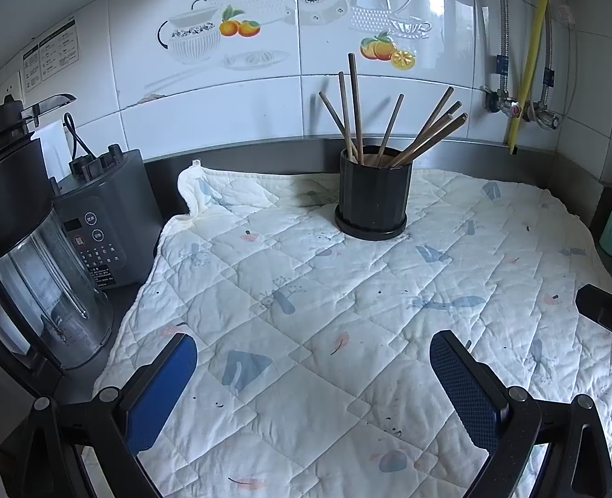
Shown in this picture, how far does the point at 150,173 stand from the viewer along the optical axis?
0.43m

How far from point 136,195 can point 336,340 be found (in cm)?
33.0

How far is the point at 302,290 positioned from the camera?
327 millimetres

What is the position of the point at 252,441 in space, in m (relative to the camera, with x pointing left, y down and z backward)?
(0.044, 0.156, -0.188)

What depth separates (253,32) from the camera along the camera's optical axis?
346 millimetres

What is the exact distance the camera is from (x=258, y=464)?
6.74 inches

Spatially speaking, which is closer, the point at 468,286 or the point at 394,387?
the point at 394,387

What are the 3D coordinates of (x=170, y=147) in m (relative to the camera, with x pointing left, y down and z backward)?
(0.247, -0.183, -0.447)

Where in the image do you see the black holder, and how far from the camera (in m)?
[373, 194], 0.367 m

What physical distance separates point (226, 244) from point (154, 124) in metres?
0.26

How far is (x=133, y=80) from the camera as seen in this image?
359 mm

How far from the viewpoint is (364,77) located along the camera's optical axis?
16.01 inches

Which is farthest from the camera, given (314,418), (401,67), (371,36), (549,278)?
(401,67)

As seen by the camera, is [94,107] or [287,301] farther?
[94,107]

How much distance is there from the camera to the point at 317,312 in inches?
11.79

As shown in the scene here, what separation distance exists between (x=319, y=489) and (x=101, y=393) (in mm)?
178

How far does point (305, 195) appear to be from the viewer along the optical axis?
484 millimetres

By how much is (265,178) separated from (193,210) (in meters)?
0.13
